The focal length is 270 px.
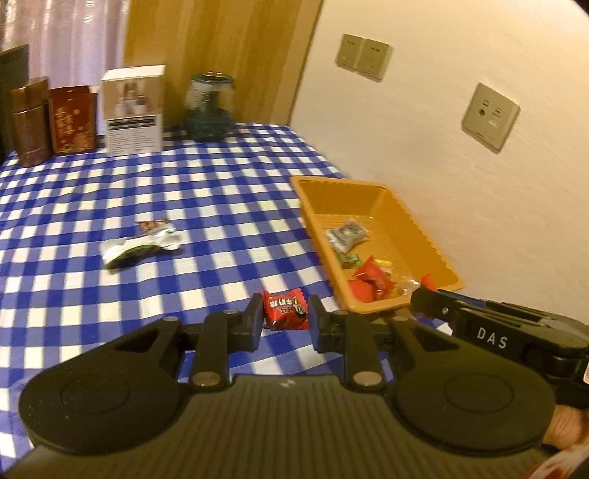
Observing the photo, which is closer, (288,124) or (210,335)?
(210,335)

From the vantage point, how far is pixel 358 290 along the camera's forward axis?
0.339m

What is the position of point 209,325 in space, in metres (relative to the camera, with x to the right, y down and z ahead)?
(-0.026, 0.032, 0.088)

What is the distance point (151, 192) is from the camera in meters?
0.453

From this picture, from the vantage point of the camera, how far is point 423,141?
0.450m

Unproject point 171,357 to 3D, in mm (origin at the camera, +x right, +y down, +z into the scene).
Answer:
(-36, 39, 75)

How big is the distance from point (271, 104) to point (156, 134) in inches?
15.04

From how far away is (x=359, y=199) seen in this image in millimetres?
518

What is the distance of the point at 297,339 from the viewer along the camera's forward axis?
0.310 metres

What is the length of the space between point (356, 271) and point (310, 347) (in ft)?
0.451

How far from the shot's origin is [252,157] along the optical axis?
62.1 centimetres

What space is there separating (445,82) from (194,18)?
0.578 meters

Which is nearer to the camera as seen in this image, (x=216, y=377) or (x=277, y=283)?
(x=216, y=377)

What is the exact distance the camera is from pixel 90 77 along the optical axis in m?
0.999

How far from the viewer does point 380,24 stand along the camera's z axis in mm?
455

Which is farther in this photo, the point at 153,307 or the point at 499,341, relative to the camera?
the point at 153,307

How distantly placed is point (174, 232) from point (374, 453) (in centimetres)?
40.8

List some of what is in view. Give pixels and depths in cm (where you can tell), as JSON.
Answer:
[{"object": "brown tin", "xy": [30, 122]}, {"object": "orange tray", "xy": [376, 191], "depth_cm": 52.0}, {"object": "red candy packet", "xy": [286, 308], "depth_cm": 14.0}, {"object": "red box", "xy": [72, 119], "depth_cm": 43.1}, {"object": "white carton", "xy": [134, 111], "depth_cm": 47.2}, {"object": "small brown candy", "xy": [150, 223], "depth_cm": 37.9}]
